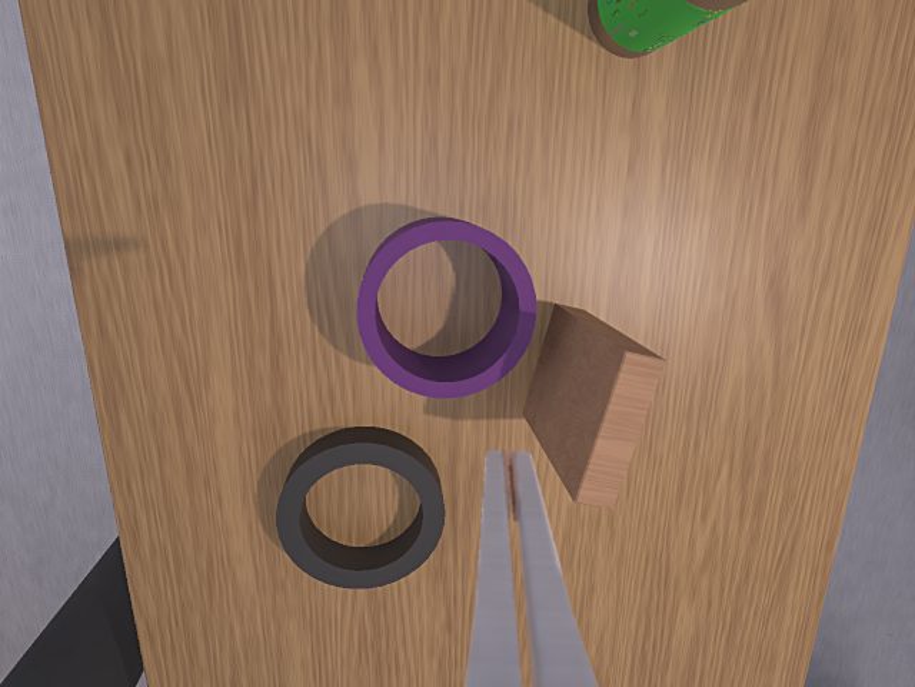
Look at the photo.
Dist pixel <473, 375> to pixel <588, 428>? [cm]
7.0
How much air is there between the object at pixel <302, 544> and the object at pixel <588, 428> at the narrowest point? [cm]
6.7
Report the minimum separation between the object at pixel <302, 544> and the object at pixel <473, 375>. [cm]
4.5
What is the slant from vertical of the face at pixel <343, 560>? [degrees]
1
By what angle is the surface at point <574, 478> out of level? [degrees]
89
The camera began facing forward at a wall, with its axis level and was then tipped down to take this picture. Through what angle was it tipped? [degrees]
73
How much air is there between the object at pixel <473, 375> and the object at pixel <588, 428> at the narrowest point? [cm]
2.4
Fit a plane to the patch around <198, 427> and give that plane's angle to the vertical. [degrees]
90
